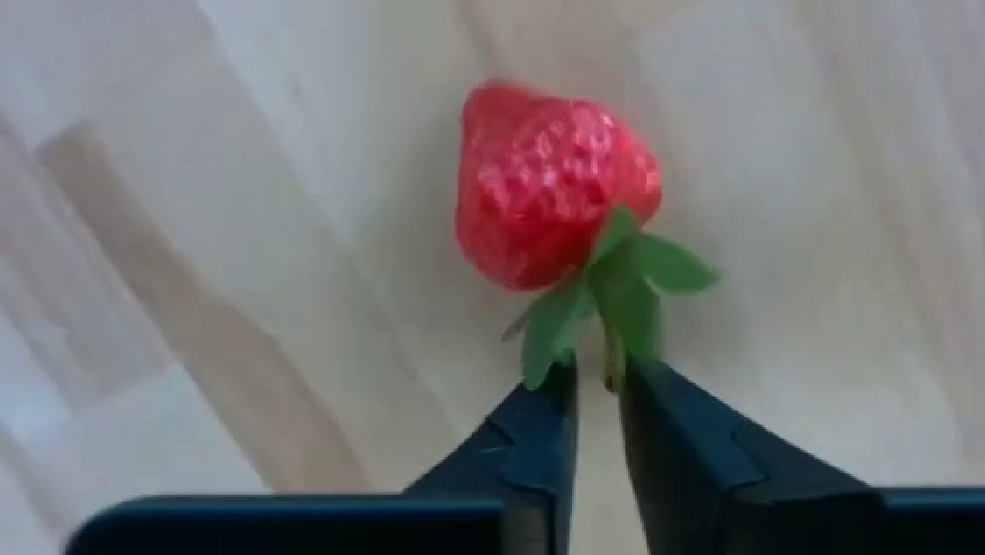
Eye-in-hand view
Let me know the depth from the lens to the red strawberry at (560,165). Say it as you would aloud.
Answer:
three inches
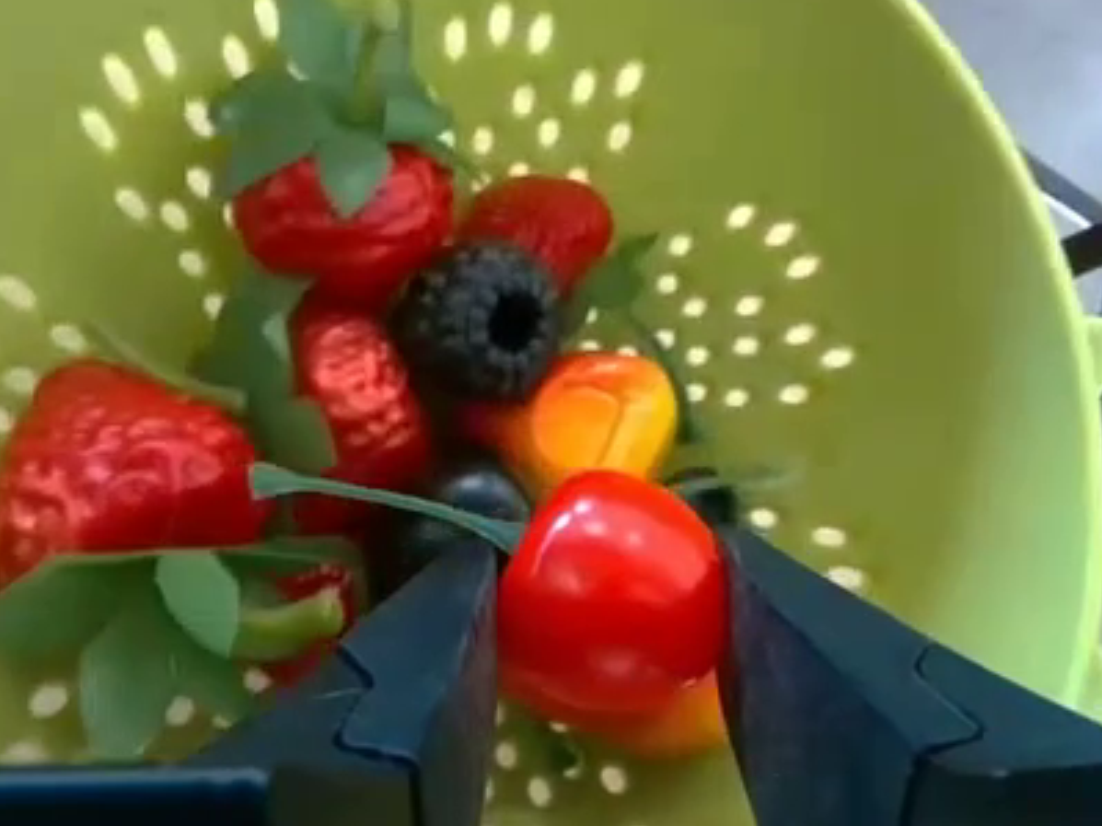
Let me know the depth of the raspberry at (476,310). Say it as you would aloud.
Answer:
five inches
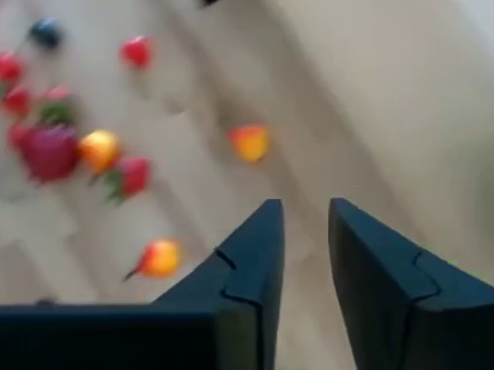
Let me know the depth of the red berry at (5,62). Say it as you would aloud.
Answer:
fourteen inches
